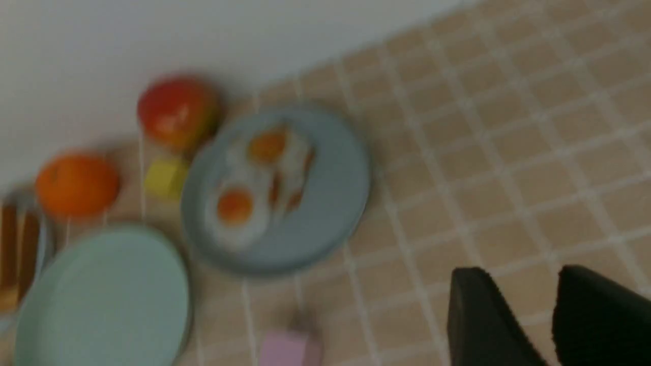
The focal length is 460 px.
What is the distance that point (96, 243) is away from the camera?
1.532 feet

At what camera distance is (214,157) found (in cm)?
46.0

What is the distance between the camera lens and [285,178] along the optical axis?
427 mm

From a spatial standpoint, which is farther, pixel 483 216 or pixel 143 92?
pixel 143 92

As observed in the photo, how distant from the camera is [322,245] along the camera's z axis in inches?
15.44

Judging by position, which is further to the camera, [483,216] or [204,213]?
[204,213]

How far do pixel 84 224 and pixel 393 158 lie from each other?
0.341 meters

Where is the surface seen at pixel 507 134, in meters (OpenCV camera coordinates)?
(0.144, -0.047, 0.386)

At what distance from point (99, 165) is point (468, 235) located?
0.362 meters

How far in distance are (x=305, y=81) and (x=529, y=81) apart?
22.0 centimetres

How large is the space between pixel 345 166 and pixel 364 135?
0.038 meters

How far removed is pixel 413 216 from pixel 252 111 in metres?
0.224

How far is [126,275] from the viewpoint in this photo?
445mm

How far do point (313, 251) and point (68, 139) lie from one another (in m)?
0.341

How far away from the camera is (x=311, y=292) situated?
14.96 inches

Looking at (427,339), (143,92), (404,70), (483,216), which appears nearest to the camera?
(427,339)

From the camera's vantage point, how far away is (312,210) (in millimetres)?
413

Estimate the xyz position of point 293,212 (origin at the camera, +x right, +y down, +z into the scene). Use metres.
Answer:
(-0.038, 0.019, 0.418)

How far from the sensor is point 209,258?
406 millimetres

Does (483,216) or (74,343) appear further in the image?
(74,343)

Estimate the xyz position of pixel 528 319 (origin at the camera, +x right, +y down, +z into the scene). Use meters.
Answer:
(0.132, 0.088, 0.318)

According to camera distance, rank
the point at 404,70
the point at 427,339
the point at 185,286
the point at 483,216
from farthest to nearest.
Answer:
1. the point at 404,70
2. the point at 185,286
3. the point at 483,216
4. the point at 427,339

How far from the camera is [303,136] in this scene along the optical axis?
0.439 m
